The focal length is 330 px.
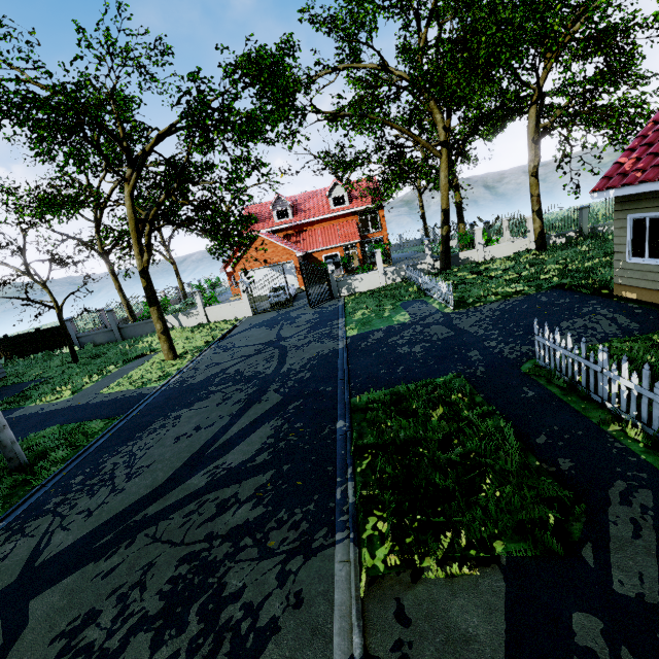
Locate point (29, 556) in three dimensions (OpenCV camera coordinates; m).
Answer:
(-4.94, 3.74, 5.43)

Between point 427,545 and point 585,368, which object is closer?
point 427,545

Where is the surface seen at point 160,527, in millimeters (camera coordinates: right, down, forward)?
(-2775, 3247, 5398)

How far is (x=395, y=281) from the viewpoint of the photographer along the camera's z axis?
2253 centimetres

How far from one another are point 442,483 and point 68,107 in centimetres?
1635

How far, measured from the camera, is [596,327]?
28.0 feet

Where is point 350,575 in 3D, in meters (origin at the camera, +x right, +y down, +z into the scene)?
(0.26, 2.98, 4.00)

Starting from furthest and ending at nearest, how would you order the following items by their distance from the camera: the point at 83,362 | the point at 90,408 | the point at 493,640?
1. the point at 83,362
2. the point at 90,408
3. the point at 493,640

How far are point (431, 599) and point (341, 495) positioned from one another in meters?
1.99

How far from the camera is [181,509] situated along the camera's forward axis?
18.7 ft

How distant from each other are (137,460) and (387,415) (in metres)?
5.83

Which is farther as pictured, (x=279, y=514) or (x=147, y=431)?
(x=147, y=431)

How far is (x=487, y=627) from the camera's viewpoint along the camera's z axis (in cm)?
313

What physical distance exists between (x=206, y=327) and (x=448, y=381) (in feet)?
57.5

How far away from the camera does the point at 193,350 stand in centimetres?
1689

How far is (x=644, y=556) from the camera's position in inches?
133

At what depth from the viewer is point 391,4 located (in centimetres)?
1767

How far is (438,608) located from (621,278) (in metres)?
11.5

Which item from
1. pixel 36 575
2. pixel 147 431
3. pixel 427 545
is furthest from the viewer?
pixel 147 431

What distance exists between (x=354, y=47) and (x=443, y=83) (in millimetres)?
7949

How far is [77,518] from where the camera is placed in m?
6.09

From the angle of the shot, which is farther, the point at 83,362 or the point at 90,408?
the point at 83,362

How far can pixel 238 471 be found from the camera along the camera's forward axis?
6.41m
